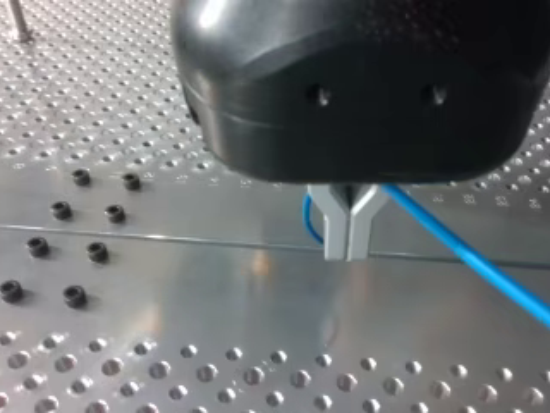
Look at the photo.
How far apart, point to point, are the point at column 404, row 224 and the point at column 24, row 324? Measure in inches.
approximately 7.9 in
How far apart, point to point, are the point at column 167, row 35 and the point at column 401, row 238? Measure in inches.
approximately 12.5 in
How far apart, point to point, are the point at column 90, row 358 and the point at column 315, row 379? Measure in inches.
approximately 3.8 in
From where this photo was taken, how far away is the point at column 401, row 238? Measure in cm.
approximately 29.1 cm
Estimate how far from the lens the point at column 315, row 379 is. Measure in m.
approximately 0.222 m
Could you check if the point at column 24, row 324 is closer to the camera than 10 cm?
no
